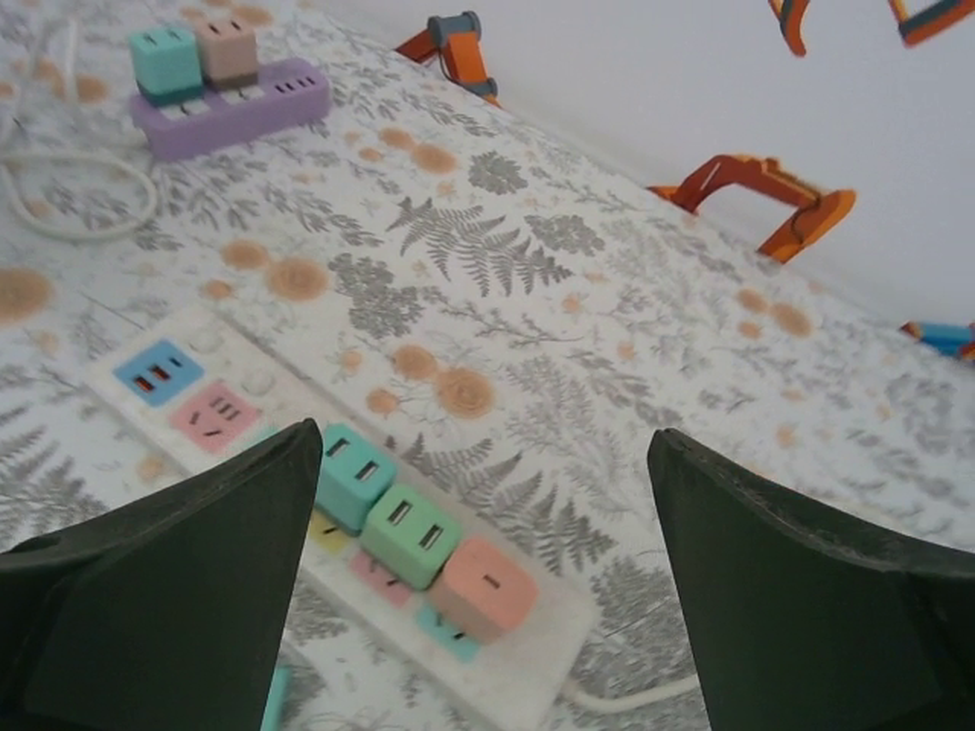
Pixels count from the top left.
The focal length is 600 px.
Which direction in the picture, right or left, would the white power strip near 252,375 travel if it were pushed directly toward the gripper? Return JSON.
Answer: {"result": "right"}
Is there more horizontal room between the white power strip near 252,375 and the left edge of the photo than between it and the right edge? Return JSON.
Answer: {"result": "no"}
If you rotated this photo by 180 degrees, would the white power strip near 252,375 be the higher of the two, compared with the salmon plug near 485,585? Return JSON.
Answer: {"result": "no"}
